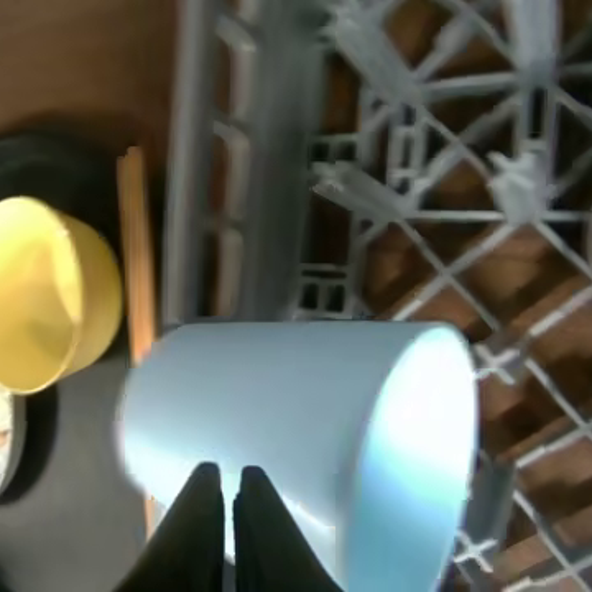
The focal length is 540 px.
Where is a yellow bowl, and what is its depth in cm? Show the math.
Location: (38, 282)
Edges: (28, 197), (51, 381)
Size in the image = sqrt((51 - 28)**2 + (381 - 197)**2) = 185 px
Physical size ~ 11.8 cm
Depth = focal length * physical size / size in the image = 540 * 11.8 / 185 = 34.4 cm
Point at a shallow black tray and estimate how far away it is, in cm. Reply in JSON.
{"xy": [56, 540], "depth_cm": 37.5}
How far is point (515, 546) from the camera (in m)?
0.226
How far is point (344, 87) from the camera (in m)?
0.261
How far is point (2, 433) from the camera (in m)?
0.399
